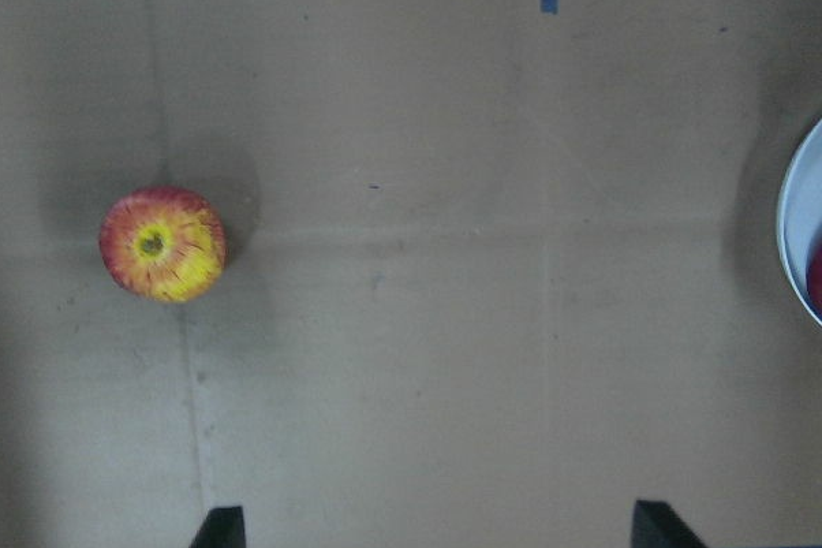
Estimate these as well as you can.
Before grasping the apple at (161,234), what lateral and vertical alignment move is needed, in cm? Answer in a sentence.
To aim the arm at the apple at (161,234), jog it 14.1cm to the left and 6.9cm up.
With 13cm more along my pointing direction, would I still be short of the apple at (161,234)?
Yes
